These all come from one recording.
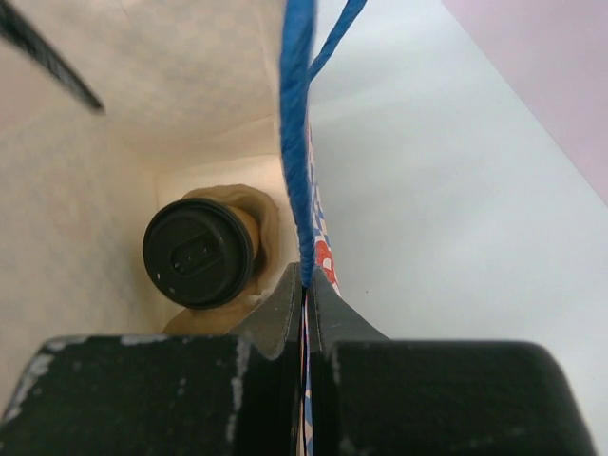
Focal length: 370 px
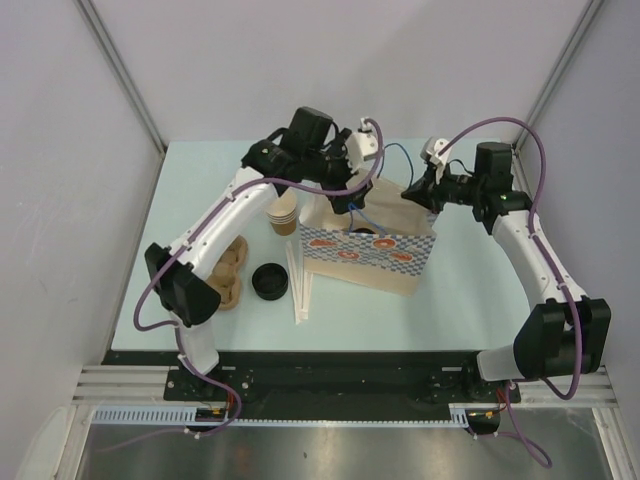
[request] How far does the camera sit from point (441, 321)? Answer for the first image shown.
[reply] about 388 millimetres
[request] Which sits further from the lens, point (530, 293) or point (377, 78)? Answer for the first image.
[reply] point (377, 78)
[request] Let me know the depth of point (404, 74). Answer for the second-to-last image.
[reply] about 520 millimetres
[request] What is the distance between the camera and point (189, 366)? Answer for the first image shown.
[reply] about 33 millimetres
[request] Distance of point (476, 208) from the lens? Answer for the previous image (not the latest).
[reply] about 446 millimetres
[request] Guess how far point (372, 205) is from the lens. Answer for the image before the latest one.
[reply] about 436 millimetres
